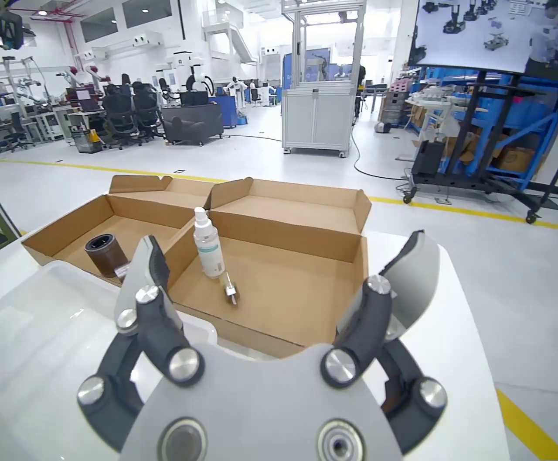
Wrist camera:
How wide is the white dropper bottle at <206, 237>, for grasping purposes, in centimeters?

3.7 cm

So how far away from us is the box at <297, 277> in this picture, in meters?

0.377 m

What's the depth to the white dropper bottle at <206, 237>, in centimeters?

33.5 cm

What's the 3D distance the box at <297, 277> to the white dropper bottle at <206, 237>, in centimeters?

17.4 cm

